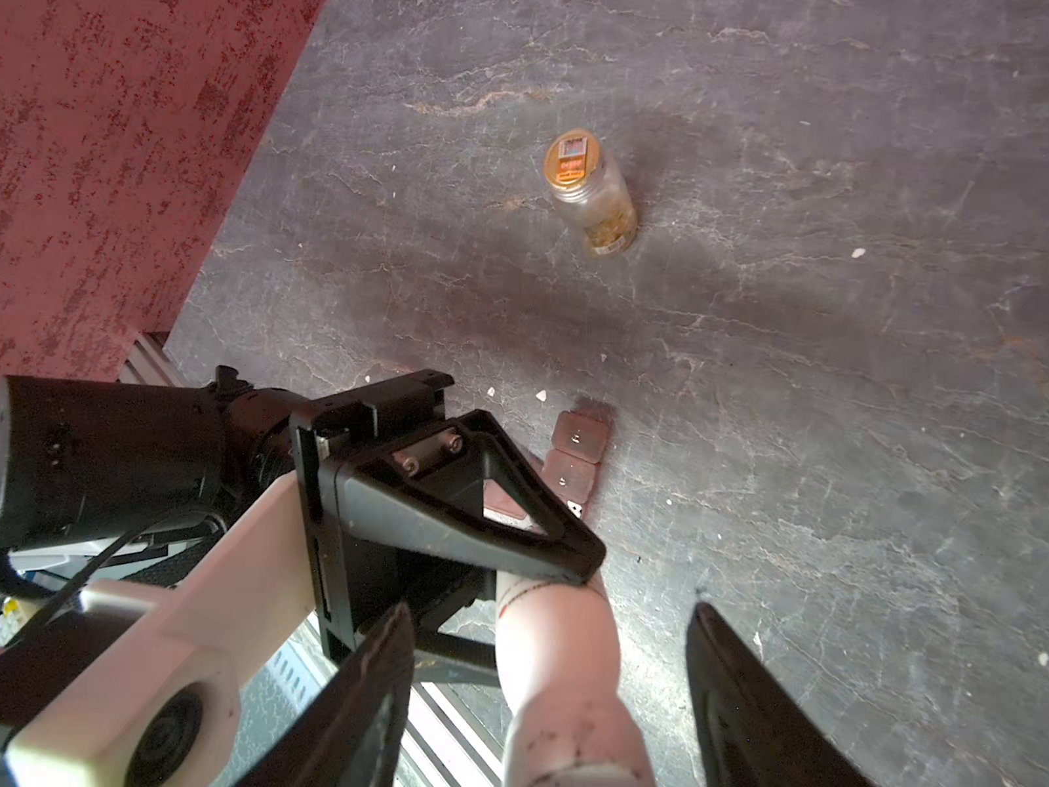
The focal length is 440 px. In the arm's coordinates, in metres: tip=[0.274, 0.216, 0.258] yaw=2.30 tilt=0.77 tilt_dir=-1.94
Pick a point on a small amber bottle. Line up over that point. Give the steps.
Small amber bottle: pixel (582, 176)
Spot straight below the gripper: (574, 606)
Offset right in the picture ≈ -0.031 m
Offset up in the picture ≈ 0.202 m
Picture right, in the arm's axes = (cos(yaw), sin(yaw)) = (cos(2.30), sin(2.30)) = (-0.666, 0.746)
Picture up, in the arm's axes = (-sin(yaw), cos(yaw)) = (-0.746, -0.666)
Move = offset right * picture right + offset up * picture up = -0.031 * (-0.666, 0.746) + 0.202 * (-0.746, -0.666) = (-0.130, -0.158) m
Target = tip + move = (0.274, 0.216) + (-0.130, -0.158) = (0.144, 0.058) m
Length of the move = sqrt((-0.130)^2 + (-0.158)^2) = 0.205 m
Lined up to begin with (within 0.02 m)? 0.205 >= 0.02, so no
